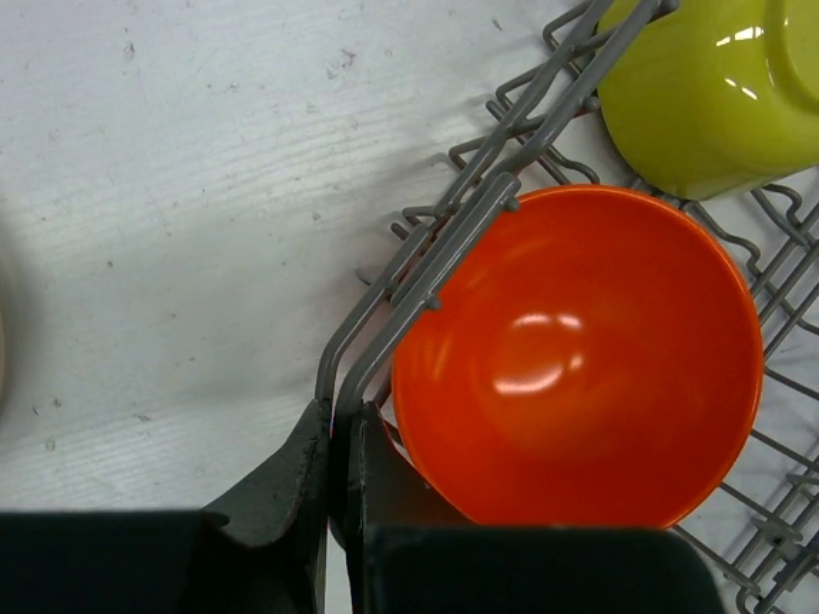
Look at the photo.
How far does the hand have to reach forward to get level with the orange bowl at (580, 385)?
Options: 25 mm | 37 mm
37 mm
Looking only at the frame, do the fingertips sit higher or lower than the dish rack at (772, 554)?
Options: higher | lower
higher
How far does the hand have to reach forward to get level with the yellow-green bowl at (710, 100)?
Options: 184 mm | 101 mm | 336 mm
101 mm
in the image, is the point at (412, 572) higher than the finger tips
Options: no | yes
no
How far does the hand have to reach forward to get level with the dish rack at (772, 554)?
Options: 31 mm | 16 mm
31 mm
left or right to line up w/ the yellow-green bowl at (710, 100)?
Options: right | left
right
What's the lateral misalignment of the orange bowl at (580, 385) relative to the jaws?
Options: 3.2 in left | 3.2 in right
3.2 in right
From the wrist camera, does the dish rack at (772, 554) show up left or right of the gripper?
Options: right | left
right
